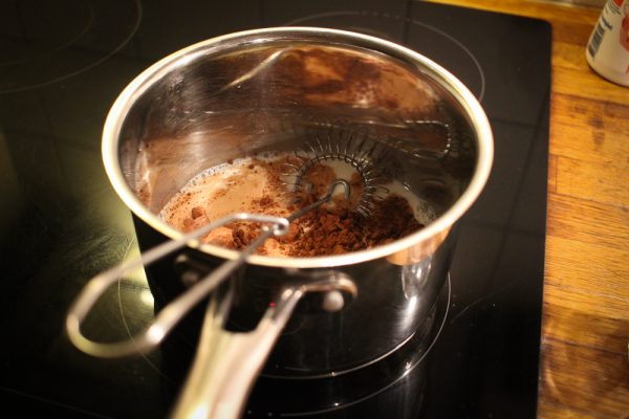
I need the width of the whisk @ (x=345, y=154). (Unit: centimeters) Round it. approx. 5 centimeters
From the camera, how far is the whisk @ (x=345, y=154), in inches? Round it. approx. 20 inches
